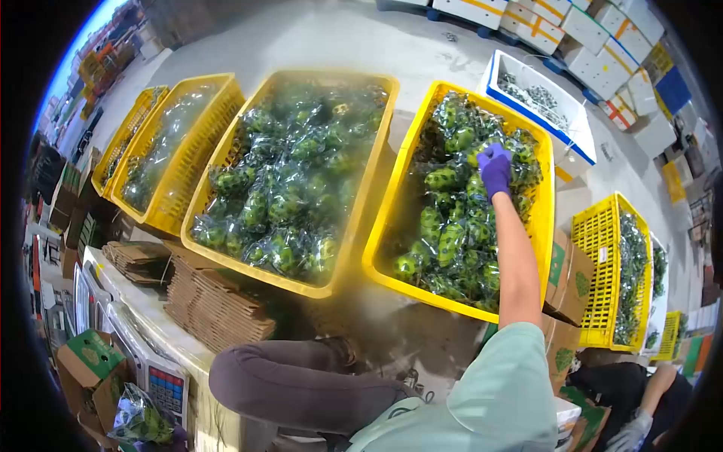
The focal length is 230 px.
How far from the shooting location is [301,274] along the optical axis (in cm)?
48.2

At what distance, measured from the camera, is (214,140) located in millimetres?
596

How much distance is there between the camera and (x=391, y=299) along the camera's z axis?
66.4 centimetres

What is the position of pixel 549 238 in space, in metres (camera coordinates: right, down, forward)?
(0.418, 0.018, 0.443)

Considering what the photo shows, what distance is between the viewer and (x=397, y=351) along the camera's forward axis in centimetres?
64.3

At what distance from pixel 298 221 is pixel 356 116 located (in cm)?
33.6

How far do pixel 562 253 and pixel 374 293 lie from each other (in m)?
0.628

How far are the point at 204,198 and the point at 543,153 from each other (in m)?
0.952

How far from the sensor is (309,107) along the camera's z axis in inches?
21.51

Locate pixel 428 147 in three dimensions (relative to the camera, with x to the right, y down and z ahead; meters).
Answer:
(0.159, -0.254, 0.658)

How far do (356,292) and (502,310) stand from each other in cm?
44.4

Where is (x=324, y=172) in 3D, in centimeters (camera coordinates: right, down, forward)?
(-11.7, -13.3, 50.9)

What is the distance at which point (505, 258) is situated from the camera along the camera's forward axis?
0.327 m

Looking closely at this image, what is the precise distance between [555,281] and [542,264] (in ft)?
0.713

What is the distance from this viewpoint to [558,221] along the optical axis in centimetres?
112.9

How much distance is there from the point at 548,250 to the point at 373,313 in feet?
1.654

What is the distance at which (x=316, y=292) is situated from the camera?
1.287 feet

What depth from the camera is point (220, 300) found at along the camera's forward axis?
429 millimetres
